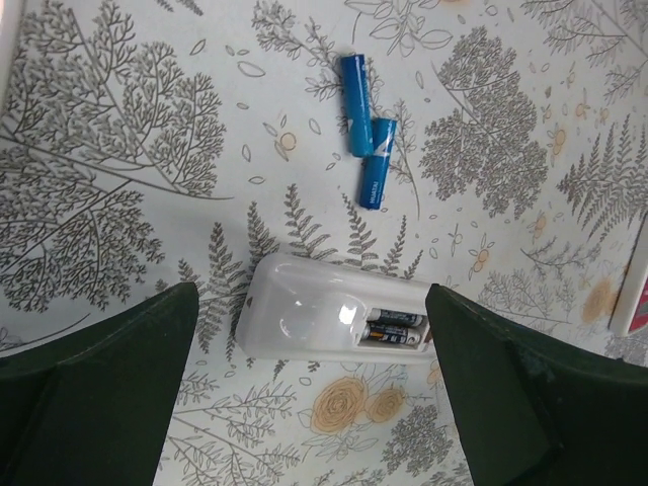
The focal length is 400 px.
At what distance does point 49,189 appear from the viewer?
13.3cm

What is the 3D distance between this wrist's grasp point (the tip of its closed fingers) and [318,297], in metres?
0.032

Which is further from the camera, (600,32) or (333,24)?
(600,32)

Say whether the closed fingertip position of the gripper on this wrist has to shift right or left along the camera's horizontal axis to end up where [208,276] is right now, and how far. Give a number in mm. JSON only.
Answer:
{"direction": "left", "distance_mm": 45}

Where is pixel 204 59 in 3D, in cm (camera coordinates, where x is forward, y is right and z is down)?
(14.4, -4.1, -6.8)

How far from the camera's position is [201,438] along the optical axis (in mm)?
197

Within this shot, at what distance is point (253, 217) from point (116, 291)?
0.204ft

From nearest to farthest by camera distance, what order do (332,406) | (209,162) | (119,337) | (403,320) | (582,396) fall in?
(582,396)
(119,337)
(209,162)
(403,320)
(332,406)

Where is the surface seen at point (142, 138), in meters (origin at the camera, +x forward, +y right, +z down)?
(0.142, -0.063, -0.039)

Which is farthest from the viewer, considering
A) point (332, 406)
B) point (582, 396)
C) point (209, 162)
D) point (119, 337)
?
point (332, 406)

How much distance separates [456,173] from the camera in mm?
227

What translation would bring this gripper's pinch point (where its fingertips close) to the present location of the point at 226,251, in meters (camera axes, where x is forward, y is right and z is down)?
(0.023, -0.038, -0.016)

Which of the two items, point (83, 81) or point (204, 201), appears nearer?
point (83, 81)

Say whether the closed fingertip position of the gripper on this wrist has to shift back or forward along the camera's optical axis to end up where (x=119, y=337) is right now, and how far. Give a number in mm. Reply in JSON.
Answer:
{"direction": "back", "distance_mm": 57}

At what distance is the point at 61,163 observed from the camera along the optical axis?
0.133 metres

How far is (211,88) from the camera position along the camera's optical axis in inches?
5.85

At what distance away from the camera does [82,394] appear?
0.077 m

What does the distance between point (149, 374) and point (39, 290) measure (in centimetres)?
6.5

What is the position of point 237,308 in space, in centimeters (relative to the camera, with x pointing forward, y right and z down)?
(18.4, -3.6, 2.8)

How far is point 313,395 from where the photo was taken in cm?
22.6

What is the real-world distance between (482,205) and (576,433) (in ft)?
0.655

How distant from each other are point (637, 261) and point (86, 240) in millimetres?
456

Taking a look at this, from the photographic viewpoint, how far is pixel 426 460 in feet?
1.021

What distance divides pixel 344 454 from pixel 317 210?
16.8 centimetres

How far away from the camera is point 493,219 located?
256 mm

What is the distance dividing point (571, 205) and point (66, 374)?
0.334 metres
